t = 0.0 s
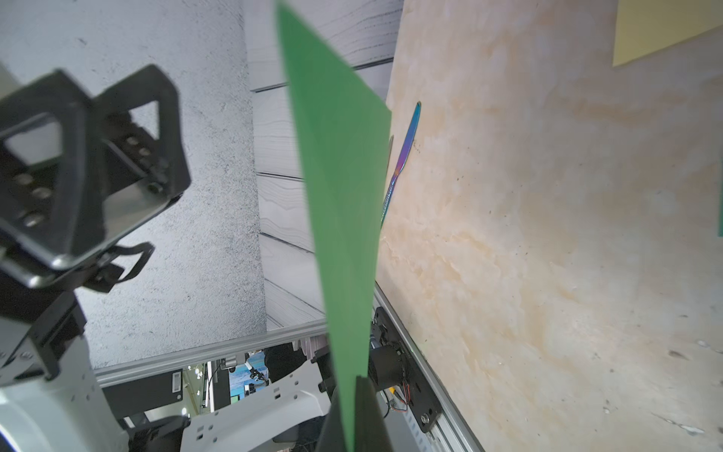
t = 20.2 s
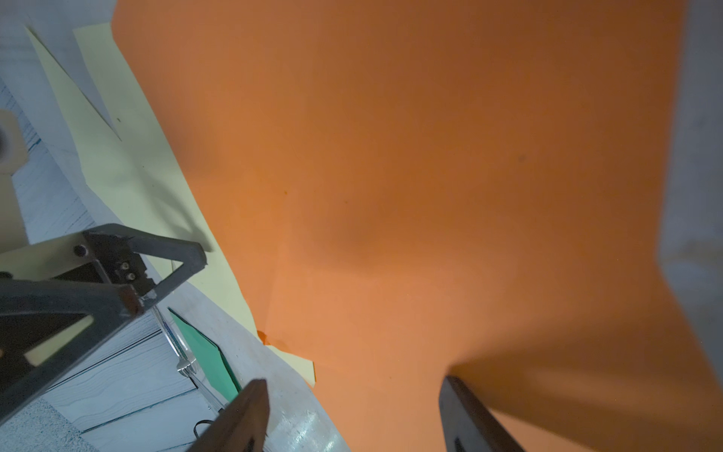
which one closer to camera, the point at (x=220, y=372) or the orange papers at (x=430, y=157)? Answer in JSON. {"estimate": "orange papers at (x=430, y=157)"}
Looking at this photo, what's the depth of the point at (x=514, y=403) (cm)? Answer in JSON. {"estimate_cm": 7.8}
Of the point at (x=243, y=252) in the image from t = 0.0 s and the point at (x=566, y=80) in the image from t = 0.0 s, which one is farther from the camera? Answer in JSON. {"estimate": "point at (x=243, y=252) in the image from t = 0.0 s"}
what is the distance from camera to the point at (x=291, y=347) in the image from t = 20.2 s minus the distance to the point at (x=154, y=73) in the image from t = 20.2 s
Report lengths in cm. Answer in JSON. {"estimate_cm": 5.3}
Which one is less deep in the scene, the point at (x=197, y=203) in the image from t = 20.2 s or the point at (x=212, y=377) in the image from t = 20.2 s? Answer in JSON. {"estimate": "point at (x=197, y=203) in the image from t = 20.2 s"}
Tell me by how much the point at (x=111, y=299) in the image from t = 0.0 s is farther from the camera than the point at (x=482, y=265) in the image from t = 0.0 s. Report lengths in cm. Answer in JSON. {"estimate_cm": 21.9}
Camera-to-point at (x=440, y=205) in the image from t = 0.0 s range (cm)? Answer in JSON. {"estimate_cm": 34.0}
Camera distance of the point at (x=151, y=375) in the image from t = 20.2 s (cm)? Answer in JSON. {"estimate_cm": 64.6}
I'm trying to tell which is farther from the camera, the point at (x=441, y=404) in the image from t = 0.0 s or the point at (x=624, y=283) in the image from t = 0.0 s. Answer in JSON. {"estimate": "point at (x=441, y=404) in the image from t = 0.0 s"}
